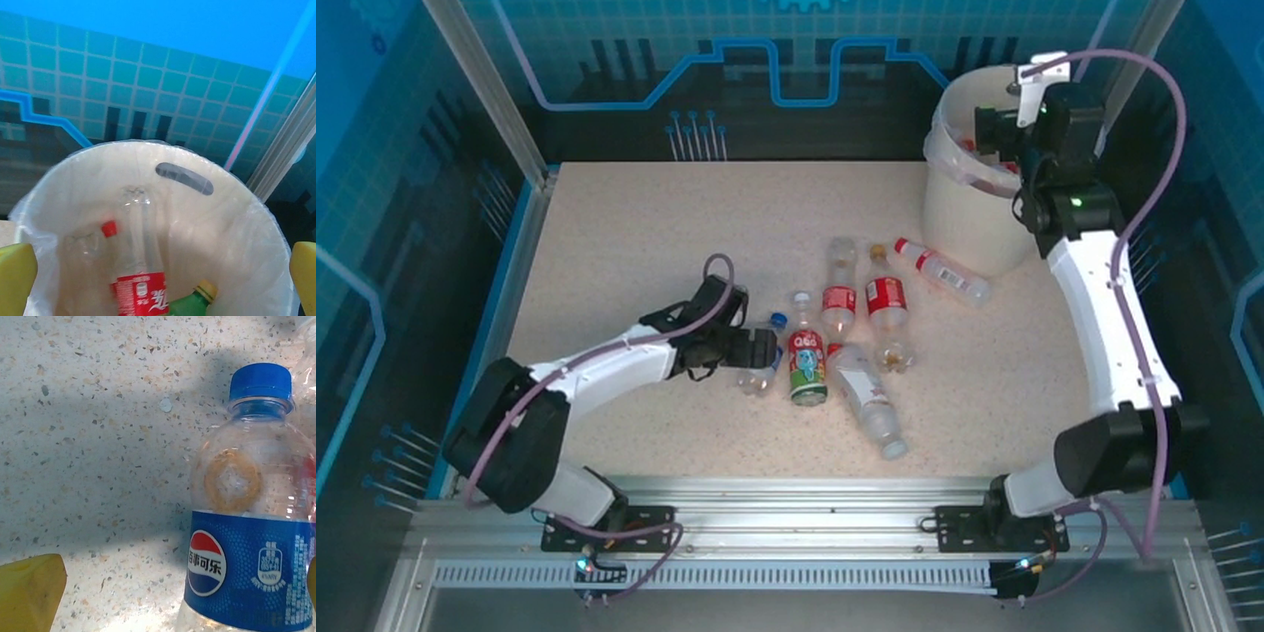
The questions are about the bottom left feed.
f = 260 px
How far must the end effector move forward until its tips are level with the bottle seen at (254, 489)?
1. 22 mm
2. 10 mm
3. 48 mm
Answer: 1
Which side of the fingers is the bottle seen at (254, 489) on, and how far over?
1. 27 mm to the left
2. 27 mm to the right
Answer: 2
